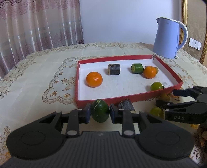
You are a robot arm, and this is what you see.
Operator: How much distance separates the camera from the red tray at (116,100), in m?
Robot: 0.196
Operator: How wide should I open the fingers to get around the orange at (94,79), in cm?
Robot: 4.5
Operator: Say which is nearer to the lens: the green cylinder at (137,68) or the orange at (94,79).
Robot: orange
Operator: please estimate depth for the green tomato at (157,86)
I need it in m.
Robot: 0.218
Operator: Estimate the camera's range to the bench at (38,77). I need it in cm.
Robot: 31.7
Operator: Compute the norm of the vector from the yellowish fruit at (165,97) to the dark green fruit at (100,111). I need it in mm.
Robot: 171
